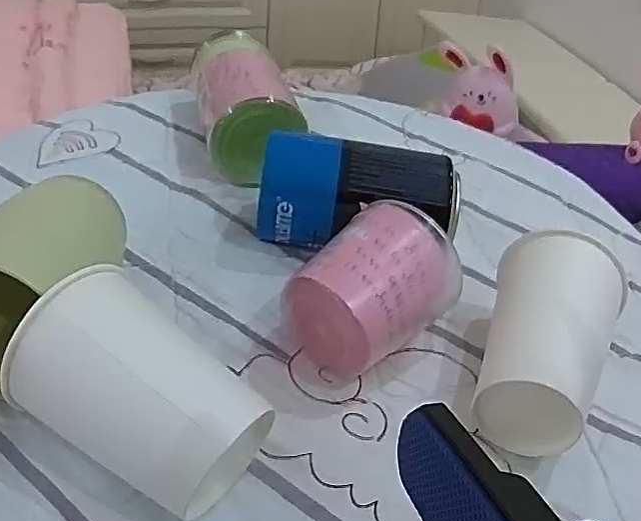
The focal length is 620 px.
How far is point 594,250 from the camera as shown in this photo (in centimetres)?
28.9

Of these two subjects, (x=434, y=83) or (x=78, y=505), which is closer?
(x=78, y=505)

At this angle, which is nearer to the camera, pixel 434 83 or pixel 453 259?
pixel 453 259

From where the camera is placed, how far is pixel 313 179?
32.9cm

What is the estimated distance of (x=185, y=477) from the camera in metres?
0.19

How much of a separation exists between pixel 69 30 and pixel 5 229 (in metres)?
1.19

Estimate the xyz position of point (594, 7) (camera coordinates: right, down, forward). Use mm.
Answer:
(798, -652, 1478)

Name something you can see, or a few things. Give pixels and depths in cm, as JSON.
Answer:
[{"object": "dark can", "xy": [354, 185], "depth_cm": 32.9}]

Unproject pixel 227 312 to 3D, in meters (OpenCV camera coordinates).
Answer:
(-0.047, 0.027, 0.313)

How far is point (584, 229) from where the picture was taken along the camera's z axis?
418mm

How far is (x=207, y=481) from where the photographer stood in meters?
0.20

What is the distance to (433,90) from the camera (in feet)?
4.21

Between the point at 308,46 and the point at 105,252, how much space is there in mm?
1926

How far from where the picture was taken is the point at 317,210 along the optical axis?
33.3cm

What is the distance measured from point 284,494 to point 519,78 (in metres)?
1.33

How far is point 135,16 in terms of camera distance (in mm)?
1840

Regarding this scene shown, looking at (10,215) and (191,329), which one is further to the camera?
(191,329)

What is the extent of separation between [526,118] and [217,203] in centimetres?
102.6
